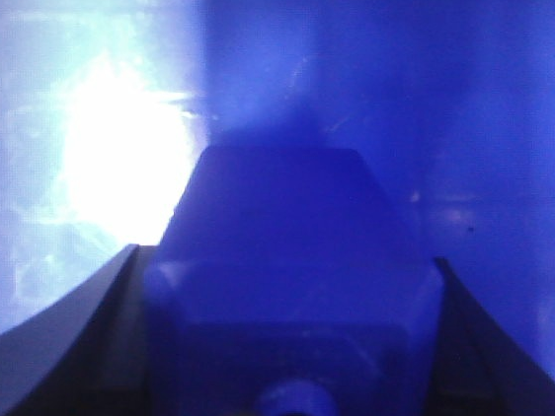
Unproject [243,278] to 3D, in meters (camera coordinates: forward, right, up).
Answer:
(0.071, -0.005, -0.010)

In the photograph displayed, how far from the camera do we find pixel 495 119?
14.7cm

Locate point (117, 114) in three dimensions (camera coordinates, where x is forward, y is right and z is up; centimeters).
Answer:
(14.9, -4.9, 2.9)

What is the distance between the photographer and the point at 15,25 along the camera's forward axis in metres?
0.145

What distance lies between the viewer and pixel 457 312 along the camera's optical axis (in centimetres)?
9.1

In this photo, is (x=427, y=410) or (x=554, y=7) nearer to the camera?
(x=427, y=410)

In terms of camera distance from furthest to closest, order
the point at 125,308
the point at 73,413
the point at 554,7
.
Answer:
1. the point at 554,7
2. the point at 125,308
3. the point at 73,413

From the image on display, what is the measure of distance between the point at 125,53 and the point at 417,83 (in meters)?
0.088

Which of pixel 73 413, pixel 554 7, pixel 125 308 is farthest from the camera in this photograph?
pixel 554 7

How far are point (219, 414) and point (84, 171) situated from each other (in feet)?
0.333

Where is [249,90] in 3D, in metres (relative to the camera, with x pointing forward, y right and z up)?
(0.147, -0.009, 0.036)

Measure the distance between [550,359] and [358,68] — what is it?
0.364 ft

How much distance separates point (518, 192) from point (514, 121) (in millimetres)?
22

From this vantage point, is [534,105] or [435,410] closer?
[435,410]

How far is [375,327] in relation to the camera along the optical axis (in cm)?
6.9

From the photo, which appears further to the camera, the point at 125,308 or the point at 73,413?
the point at 125,308

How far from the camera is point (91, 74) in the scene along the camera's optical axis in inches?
5.79

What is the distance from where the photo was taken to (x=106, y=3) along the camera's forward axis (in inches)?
5.65

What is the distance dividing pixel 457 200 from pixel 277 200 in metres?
0.079

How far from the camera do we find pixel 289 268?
0.072 meters

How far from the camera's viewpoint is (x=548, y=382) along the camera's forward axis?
7.4cm

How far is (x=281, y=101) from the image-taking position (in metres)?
0.147

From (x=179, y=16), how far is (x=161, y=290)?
102mm
